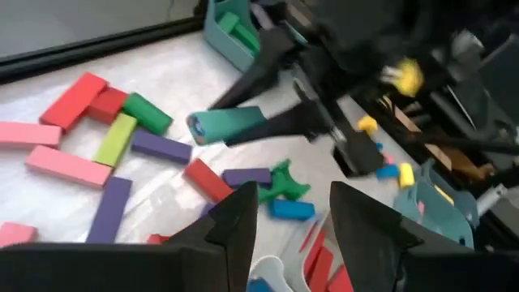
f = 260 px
Checking: how far is the teal block at pixel (235, 124) from my camera right now?
0.207m

Looking at the teal block at pixel (235, 124), how wide is it?
0.023m

